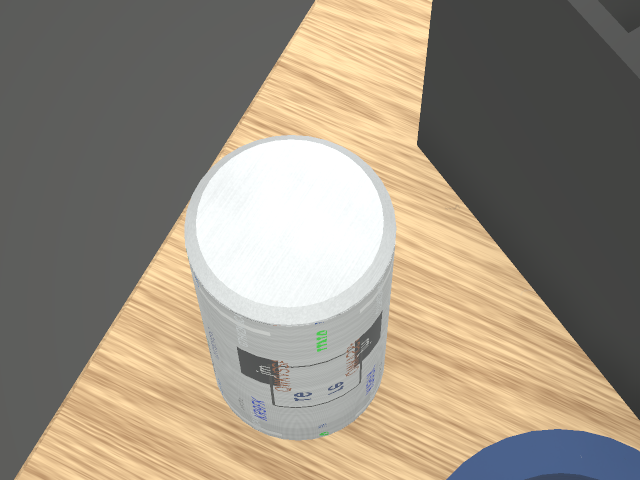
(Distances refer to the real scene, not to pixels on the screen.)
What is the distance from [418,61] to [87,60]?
96.8 centimetres

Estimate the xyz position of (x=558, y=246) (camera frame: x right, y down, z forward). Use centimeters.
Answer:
(8.7, 0.2, 49.5)

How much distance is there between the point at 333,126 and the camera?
22.57 inches

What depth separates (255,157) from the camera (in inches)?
16.81

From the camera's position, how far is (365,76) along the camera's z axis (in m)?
0.584

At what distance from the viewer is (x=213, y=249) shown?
16.26 inches

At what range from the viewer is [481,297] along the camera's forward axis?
1.765 ft

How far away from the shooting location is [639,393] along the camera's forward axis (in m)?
0.501

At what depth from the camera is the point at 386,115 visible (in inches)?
22.65

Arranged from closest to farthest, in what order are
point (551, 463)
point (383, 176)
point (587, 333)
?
point (551, 463) → point (587, 333) → point (383, 176)

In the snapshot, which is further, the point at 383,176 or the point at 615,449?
the point at 383,176

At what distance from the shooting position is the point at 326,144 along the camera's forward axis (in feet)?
1.411

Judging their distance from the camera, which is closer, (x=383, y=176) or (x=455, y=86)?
(x=455, y=86)

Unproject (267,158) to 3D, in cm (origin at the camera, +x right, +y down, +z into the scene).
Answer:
(-1.7, -2.6, 42.7)

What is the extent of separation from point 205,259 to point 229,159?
36 mm

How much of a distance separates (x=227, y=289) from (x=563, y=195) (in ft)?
0.429

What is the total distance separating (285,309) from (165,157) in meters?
1.056

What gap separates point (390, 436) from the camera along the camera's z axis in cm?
51.3

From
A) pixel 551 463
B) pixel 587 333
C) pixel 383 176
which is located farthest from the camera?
pixel 383 176

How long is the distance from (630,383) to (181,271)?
7.12 inches

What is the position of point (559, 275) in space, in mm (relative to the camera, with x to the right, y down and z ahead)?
(90, 13, 508)

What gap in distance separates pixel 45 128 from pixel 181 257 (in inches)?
37.55

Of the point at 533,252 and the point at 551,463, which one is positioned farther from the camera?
the point at 533,252
